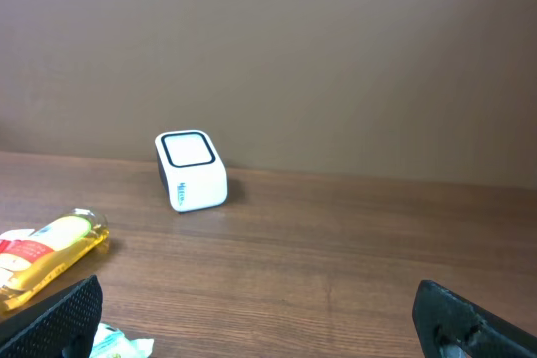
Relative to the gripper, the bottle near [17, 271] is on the left.
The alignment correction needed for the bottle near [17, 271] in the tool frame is 22.8 centimeters left and 13.6 centimeters down.
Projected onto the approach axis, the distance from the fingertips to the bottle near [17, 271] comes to 16.5 centimeters.
